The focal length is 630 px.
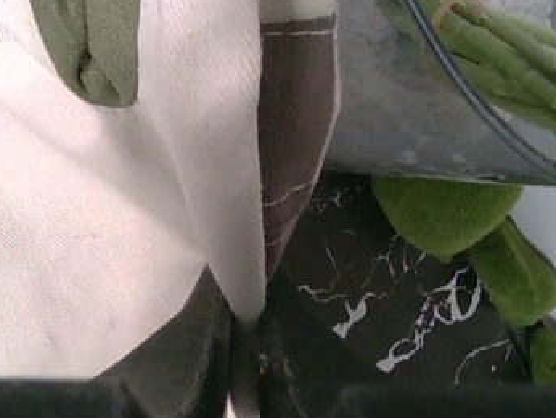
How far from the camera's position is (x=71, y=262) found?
178 millimetres

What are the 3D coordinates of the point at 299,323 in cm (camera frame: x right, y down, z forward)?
(0.3, 1.8, 10.2)

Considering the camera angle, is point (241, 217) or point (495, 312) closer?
point (241, 217)

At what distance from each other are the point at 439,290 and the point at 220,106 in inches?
10.63

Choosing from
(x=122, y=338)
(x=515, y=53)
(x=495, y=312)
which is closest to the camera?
(x=515, y=53)

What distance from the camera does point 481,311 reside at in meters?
0.350

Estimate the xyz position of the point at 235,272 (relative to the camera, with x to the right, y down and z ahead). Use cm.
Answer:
(-0.7, 1.1, 10.7)

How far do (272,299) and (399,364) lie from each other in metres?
0.225

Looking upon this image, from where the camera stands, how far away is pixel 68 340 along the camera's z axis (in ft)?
0.629

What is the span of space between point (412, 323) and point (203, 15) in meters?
0.270

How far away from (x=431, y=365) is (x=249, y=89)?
0.279 metres

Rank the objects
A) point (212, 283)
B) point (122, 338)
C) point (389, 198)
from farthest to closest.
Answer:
point (389, 198)
point (122, 338)
point (212, 283)

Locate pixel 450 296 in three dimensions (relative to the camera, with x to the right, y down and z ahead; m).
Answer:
(0.091, 0.046, 0.337)

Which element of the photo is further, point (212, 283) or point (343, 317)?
point (343, 317)

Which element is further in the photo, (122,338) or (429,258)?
(429,258)

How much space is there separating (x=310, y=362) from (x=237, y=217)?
25mm

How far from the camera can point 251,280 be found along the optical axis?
0.356 feet

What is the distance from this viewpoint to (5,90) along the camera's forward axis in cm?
15.1

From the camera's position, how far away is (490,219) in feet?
0.956

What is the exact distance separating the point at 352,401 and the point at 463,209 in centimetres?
26.5

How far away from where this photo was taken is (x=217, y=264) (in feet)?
0.352

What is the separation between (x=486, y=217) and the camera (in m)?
0.290

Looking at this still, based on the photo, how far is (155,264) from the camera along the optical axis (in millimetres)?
166
